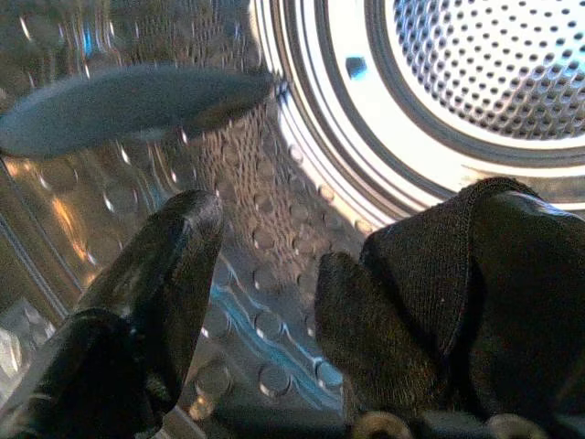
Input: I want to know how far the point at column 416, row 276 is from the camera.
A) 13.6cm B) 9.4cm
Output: B)
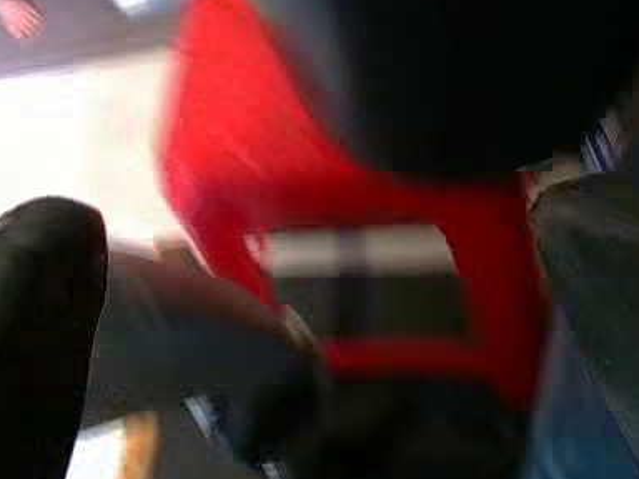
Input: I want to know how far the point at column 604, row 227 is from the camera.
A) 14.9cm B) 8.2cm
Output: B)
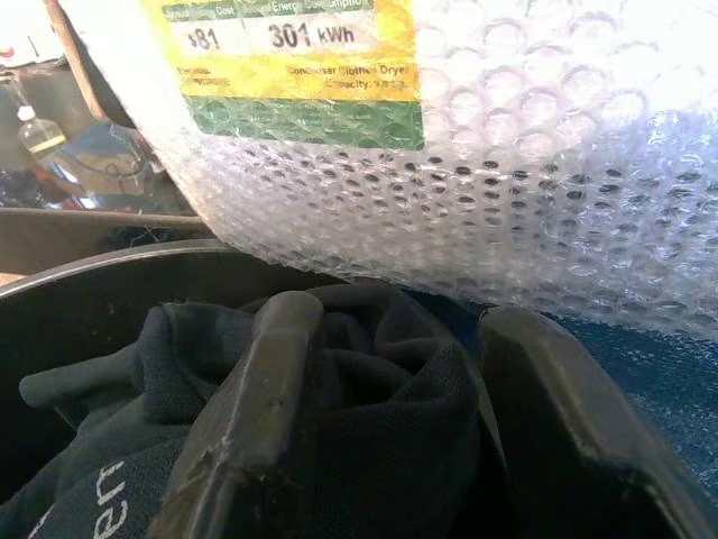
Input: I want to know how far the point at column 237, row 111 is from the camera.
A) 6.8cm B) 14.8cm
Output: B)
